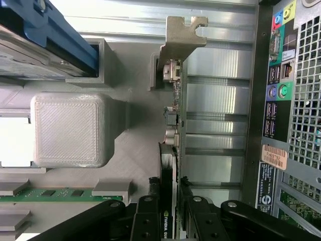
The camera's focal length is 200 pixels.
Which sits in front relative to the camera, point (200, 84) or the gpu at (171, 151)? The gpu at (171, 151)
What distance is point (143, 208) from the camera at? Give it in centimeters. Approx. 9.5 cm
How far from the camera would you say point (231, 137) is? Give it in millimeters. Approx. 223 mm
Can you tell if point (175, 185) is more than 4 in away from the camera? Yep
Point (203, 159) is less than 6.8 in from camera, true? Nope
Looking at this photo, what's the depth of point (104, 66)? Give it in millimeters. Approx. 169 mm
